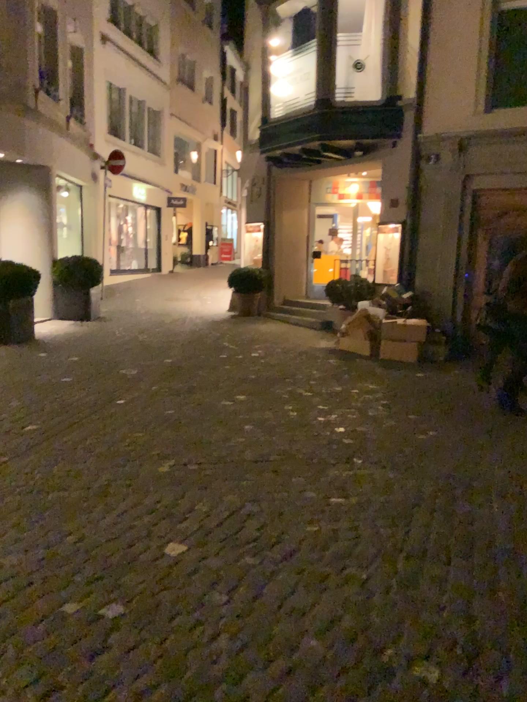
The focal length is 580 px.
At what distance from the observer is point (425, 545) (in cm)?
283

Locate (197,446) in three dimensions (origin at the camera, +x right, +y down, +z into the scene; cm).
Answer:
(-46, 74, 413)

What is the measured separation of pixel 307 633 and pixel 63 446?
247 centimetres

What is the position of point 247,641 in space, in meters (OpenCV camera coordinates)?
(-0.06, 1.07, 2.07)

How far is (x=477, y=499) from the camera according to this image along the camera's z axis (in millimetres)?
3430

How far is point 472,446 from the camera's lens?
4426 millimetres

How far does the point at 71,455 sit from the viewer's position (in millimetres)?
3865

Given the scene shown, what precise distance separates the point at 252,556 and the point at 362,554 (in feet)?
1.70

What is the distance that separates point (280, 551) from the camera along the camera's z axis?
8.86 feet

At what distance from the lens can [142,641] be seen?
2045mm

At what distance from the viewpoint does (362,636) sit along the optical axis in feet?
6.97

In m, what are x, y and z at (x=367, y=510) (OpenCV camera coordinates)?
(0.58, 0.92, 3.19)

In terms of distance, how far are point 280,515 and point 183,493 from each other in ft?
1.96

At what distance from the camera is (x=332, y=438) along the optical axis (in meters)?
4.47

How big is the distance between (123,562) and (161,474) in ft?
3.43

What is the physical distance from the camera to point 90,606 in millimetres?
2240

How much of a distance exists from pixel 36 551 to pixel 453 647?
5.95 feet
